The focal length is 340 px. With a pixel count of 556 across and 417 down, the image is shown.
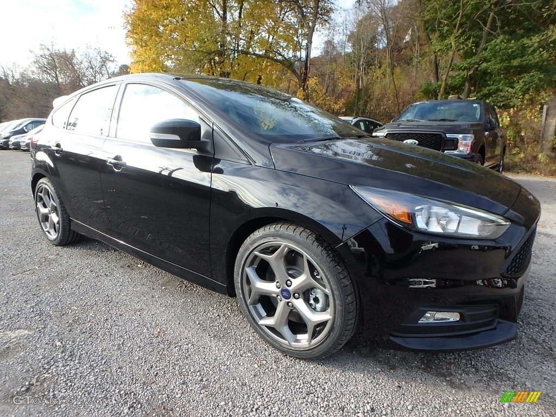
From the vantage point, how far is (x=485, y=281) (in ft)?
5.29

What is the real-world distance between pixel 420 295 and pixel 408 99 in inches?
806

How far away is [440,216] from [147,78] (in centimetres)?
235

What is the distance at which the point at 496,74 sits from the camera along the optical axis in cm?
1377

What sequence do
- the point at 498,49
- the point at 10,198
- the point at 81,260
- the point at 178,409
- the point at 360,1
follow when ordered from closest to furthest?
the point at 178,409, the point at 81,260, the point at 10,198, the point at 498,49, the point at 360,1

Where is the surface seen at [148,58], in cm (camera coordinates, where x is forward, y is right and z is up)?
(1352, -511, 591)

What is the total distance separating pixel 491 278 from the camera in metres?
1.62

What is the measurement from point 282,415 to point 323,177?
1.15 meters

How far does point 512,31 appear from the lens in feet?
45.0

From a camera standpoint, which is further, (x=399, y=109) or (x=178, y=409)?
(x=399, y=109)

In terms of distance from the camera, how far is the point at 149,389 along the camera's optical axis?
1.70 metres

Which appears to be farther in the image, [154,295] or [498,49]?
[498,49]

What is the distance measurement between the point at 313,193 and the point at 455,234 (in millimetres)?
688

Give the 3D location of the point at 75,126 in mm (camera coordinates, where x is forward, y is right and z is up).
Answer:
(3246, -1918, 775)

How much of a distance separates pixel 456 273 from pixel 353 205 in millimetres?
561

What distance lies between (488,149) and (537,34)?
1033 cm

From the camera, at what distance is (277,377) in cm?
181

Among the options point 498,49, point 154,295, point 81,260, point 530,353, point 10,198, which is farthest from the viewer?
point 498,49

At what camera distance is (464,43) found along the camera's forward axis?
14.6 metres

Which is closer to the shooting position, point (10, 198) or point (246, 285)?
point (246, 285)

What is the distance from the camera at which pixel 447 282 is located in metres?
1.59

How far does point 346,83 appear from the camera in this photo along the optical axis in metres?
23.5

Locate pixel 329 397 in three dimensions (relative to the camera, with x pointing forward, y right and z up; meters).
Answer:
(1.67, 0.25, -0.92)
